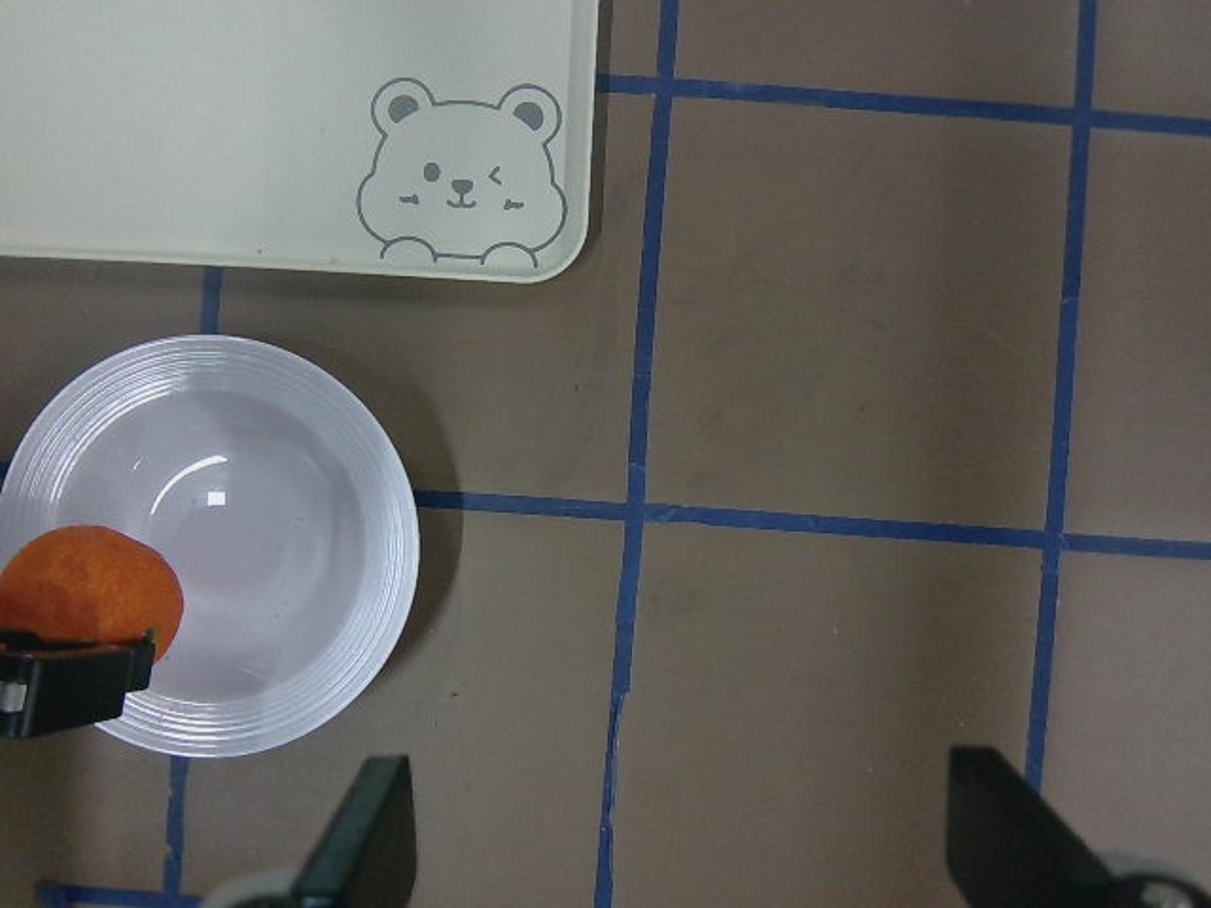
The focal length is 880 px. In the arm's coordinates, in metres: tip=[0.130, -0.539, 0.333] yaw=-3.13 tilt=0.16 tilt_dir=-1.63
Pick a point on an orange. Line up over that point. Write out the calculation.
Orange: at (95, 585)
Where the gripper would land: (627, 586)
Gap right in the image ≈ -0.240 m
Gap up in the image ≈ 0.017 m
Image right, in the arm's axes = (cos(yaw), sin(yaw)) = (cos(-3.13), sin(-3.13)) = (-1.000, -0.012)
Image up, in the arm's axes = (-sin(yaw), cos(yaw)) = (0.012, -1.000)
Move = gap right × image right + gap up × image up = -0.240 × (-1.000, -0.012) + 0.017 × (0.012, -1.000) = (0.240, -0.014) m
Goal = tip + move = (0.130, -0.539) + (0.240, -0.014) = (0.370, -0.553) m
Length of the move = √(0.240² + (-0.014)²) = 0.240 m
Lined up already (within 0.02 m)? 0.240 ≥ 0.02, so no
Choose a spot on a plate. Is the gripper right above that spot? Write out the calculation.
Plate: at (216, 449)
Where the gripper would land: (627, 586)
Gap right in the image ≈ -0.224 m
Gap up in the image ≈ 0.083 m
Image right, in the arm's axes = (cos(yaw), sin(yaw)) = (cos(-3.13), sin(-3.13)) = (-1.000, -0.012)
Image up, in the arm's axes = (-sin(yaw), cos(yaw)) = (0.012, -1.000)
Move = gap right × image right + gap up × image up = -0.224 × (-1.000, -0.012) + 0.083 × (0.012, -1.000) = (0.225, -0.080) m
Goal = tip + move = (0.130, -0.539) + (0.225, -0.080) = (0.355, -0.619) m
Length of the move = √(0.225² + (-0.080)²) = 0.239 m
Lined up (within 0.02 m)? 0.239 ≥ 0.02, so no
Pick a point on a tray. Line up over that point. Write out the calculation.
Tray: at (371, 137)
Where the gripper would land: (627, 586)
Gap right in the image ≈ -0.136 m
Gap up in the image ≈ 0.254 m
Image right, in the arm's axes = (cos(yaw), sin(yaw)) = (cos(-3.13), sin(-3.13)) = (-1.000, -0.012)
Image up, in the arm's axes = (-sin(yaw), cos(yaw)) = (0.012, -1.000)
Move = gap right × image right + gap up × image up = -0.136 × (-1.000, -0.012) + 0.254 × (0.012, -1.000) = (0.139, -0.252) m
Goal = tip + move = (0.130, -0.539) + (0.139, -0.252) = (0.269, -0.791) m
Length of the move = √(0.139² + (-0.252)²) = 0.288 m
Lined up already (within 0.02 m)? 0.288 ≥ 0.02, so no
